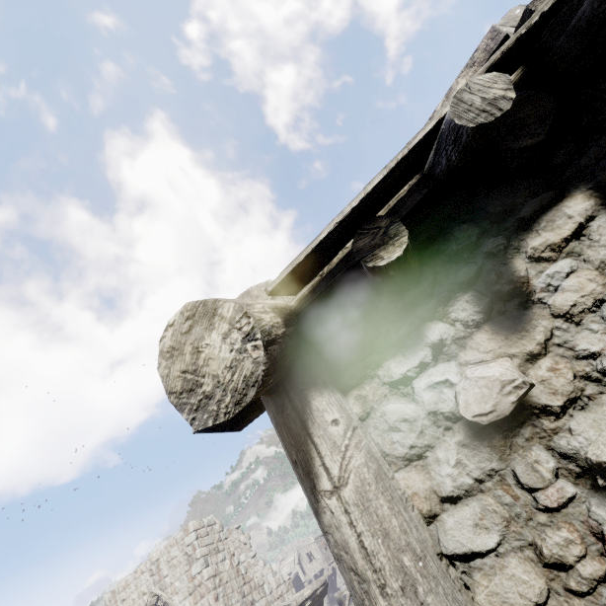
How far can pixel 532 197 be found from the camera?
171 cm

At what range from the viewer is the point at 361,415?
174 cm

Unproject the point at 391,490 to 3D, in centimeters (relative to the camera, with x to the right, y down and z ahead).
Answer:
(42, 88, 147)

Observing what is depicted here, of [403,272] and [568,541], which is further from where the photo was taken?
[403,272]

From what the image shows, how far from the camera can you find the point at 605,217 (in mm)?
1507

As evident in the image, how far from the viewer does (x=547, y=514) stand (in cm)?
123

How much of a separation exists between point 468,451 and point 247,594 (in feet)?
61.8

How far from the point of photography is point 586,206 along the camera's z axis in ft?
5.13

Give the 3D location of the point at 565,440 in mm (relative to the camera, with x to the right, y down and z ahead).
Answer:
(1083, 570, 1288)

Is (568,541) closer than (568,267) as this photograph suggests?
Yes

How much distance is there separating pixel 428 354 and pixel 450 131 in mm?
1076

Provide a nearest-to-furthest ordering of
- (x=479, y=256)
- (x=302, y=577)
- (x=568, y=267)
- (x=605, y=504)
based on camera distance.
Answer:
(x=605, y=504) → (x=568, y=267) → (x=479, y=256) → (x=302, y=577)

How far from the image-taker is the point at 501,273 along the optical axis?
1.66 metres

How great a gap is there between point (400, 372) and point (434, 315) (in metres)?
0.37

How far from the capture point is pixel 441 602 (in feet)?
3.94

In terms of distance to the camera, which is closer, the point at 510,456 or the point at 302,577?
the point at 510,456

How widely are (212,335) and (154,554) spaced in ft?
64.1

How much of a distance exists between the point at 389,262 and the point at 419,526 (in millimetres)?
1214

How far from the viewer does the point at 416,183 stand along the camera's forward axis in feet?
6.51

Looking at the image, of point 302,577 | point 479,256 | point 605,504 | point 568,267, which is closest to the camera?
point 605,504

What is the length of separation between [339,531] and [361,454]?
35 cm

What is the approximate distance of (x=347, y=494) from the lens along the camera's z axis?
1.47 meters

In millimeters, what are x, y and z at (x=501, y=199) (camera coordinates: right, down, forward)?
(1130, -584, 1797)
